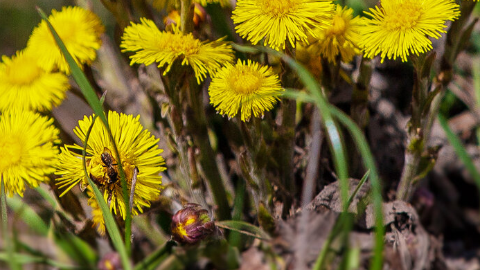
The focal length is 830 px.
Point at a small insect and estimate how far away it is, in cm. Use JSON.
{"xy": [109, 174], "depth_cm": 18.7}
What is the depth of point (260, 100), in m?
0.183
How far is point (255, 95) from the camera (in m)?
0.183
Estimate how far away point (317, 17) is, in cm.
18.5
